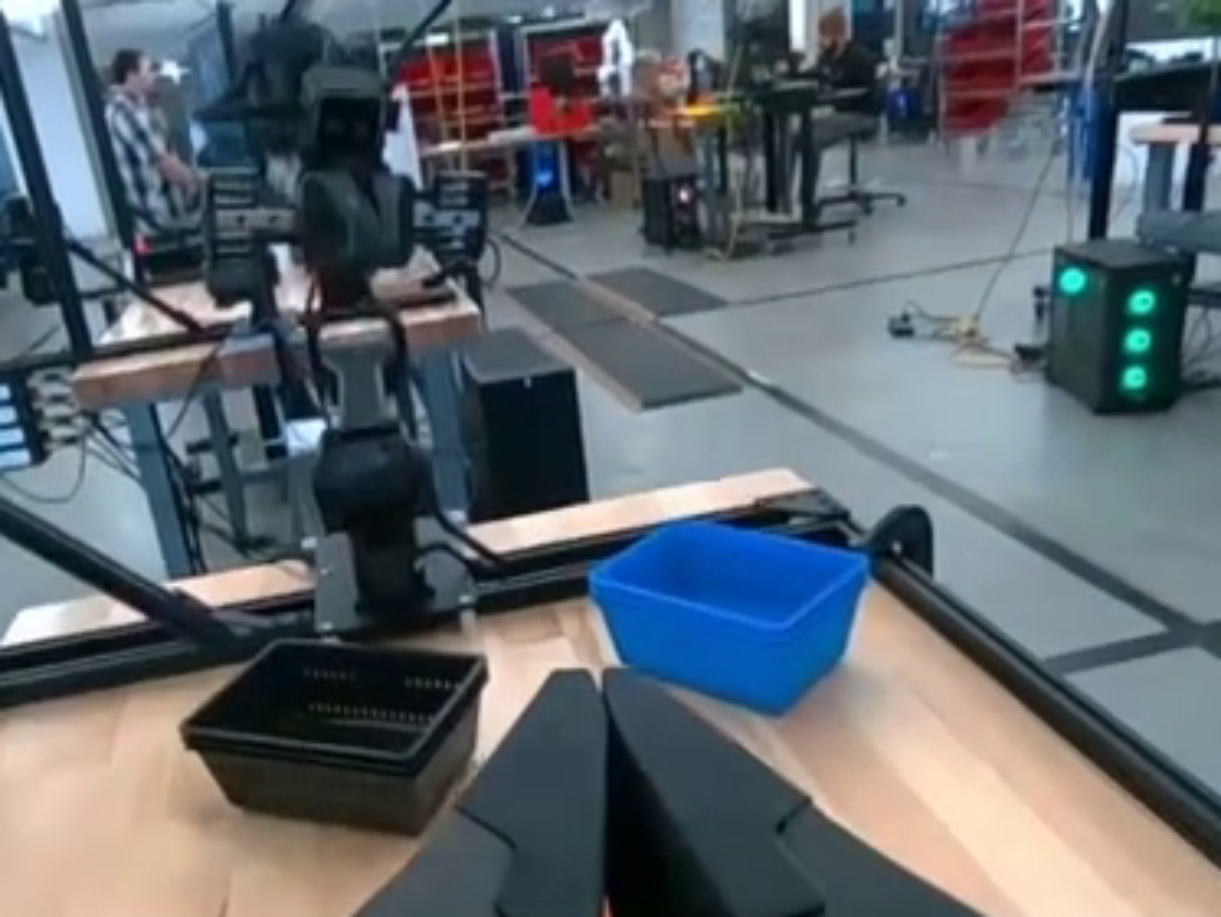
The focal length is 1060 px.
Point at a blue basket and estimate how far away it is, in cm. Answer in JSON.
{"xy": [731, 574], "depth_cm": 76.8}
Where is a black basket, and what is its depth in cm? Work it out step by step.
Pixel: (332, 774)
Edge pixels: (193, 714), (472, 749)
Size in the image = sqrt((472 - 193)^2 + (749 - 714)^2) = 281 px
Actual size ≈ 17.0 cm
Distance = focal length * actual size / size in the image = 1060 * 17.0 / 281 = 64.1 cm
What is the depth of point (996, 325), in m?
4.40
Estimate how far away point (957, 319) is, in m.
4.59
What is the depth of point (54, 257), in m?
2.04
